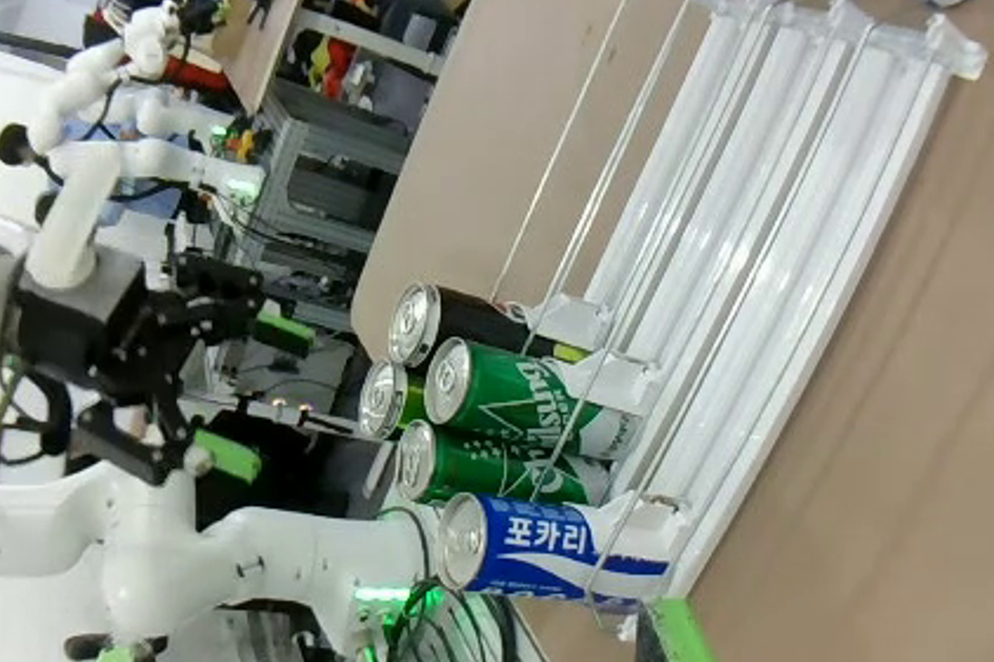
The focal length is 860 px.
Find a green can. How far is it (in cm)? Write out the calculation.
Position in the image: (509, 396)
Endpoints: (522, 445), (543, 360)
Size in pixels = √((543 − 522)² + (445 − 360)²) = 88 px
Physical size ≈ 5.2 cm
Distance = focal length × physical size ÷ size in pixels = 860 × 5.2 ÷ 88 = 50.8 cm
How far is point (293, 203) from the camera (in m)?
2.616
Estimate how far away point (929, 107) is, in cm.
38.2
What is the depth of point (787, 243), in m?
0.460
